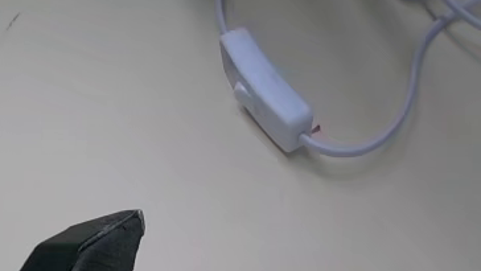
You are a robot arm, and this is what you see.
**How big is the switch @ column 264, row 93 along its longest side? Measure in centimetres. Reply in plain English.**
5.6 centimetres.

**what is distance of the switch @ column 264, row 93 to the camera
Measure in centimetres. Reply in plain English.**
Around 21.6 centimetres.

